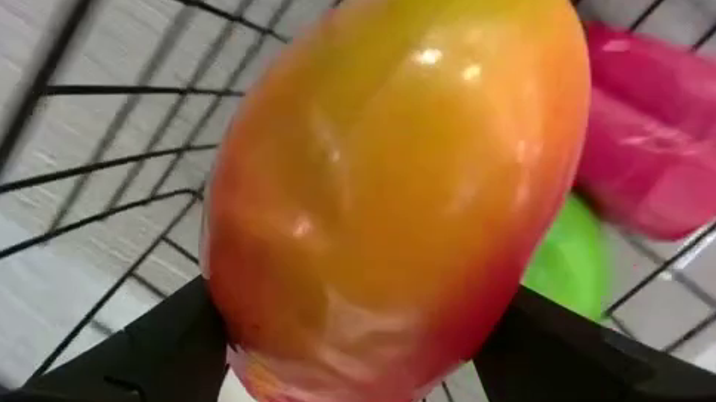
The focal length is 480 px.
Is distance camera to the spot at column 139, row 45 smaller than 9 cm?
no
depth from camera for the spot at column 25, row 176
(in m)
0.230 m
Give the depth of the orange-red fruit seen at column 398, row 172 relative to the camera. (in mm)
65 mm
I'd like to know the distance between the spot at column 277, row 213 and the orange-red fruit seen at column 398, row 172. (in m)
0.019 m
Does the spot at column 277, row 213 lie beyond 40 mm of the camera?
yes
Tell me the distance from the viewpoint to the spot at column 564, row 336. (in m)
0.077 m
